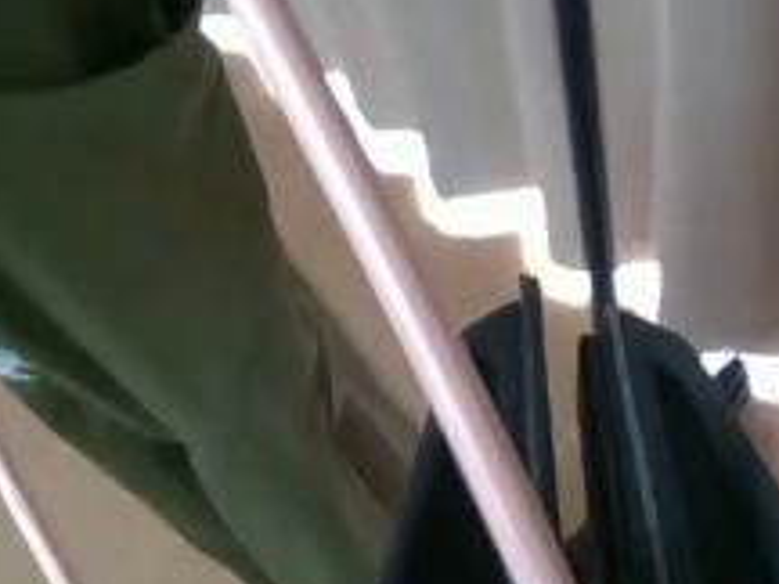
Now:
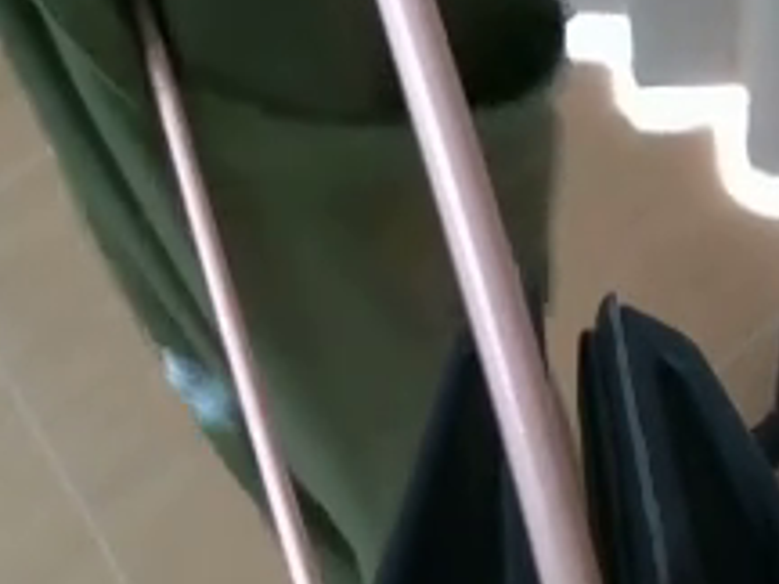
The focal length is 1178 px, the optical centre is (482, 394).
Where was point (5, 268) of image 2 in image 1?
out of view
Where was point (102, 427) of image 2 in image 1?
out of view
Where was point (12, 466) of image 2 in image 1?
out of view
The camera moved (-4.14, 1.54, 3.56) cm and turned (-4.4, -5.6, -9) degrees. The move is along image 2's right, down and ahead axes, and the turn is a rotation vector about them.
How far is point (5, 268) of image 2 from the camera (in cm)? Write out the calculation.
Same point in image 1: out of view, so can't triangulate
Depth by eye ~ 143.4 cm
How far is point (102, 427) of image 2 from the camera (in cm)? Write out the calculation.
Same point in image 1: out of view, so can't triangulate
Depth by eye ~ 130.2 cm
